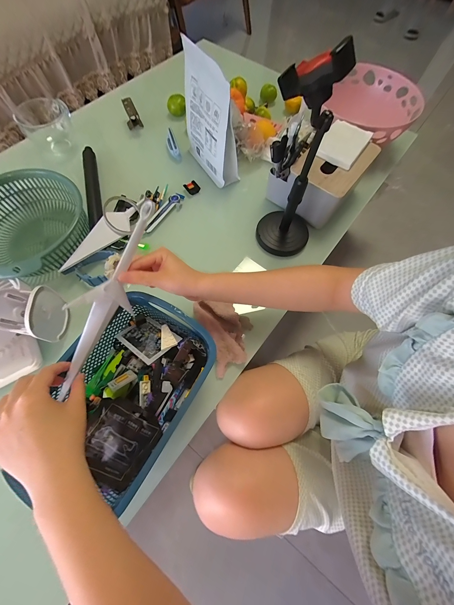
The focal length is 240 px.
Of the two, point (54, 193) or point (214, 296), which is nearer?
point (214, 296)

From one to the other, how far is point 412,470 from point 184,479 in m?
0.678

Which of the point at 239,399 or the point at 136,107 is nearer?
the point at 239,399

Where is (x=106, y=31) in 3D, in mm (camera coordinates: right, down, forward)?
(-542, -1224, 1070)

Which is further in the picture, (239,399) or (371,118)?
(371,118)

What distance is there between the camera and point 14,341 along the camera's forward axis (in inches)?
15.31

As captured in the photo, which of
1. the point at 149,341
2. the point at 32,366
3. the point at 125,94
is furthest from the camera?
the point at 125,94

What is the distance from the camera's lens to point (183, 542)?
63.7cm

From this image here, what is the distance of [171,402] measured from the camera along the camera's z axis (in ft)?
1.061

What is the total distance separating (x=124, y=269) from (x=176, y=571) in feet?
2.587

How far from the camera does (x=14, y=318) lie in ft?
1.166

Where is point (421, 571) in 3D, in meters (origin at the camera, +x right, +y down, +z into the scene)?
(0.145, 0.200, 0.177)

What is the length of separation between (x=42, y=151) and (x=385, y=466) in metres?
0.893

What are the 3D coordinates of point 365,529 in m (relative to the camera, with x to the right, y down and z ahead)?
(0.139, 0.228, 0.238)

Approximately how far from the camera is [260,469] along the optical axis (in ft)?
1.082

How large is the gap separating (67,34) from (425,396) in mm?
1647

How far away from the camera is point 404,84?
1.956ft

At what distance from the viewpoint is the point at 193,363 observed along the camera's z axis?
0.347 m

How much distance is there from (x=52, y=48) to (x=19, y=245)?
106.6cm

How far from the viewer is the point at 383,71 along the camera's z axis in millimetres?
591

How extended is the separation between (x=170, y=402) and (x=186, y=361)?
5.9cm

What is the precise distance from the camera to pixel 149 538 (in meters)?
0.612

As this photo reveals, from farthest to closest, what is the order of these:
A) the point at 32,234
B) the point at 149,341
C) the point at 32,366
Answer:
the point at 32,234
the point at 32,366
the point at 149,341
